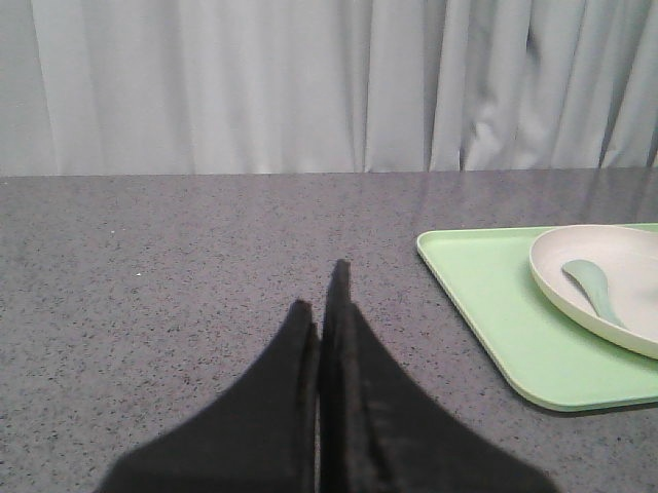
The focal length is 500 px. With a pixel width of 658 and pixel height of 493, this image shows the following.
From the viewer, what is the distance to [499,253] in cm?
56.5

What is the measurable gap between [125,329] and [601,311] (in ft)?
1.363

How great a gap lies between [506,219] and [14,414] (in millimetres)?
564

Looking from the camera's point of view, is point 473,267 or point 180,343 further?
point 473,267

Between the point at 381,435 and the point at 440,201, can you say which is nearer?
the point at 381,435

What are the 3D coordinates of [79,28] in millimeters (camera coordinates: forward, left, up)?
(650, 320, 250)

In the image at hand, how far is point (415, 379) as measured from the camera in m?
0.380

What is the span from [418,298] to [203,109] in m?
0.437

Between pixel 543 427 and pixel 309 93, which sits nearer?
pixel 543 427

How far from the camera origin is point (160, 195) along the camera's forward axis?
0.681m

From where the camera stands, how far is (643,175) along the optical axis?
849mm

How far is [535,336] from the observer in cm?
43.0

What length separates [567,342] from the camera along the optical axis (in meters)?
0.425

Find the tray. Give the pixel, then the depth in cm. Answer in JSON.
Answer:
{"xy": [494, 309], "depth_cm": 46.4}

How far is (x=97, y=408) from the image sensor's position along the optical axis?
34.3 centimetres

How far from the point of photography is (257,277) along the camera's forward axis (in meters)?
0.504

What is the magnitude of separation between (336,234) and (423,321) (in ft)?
0.611

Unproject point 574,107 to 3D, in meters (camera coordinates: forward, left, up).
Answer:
(0.830, -0.399, 0.190)
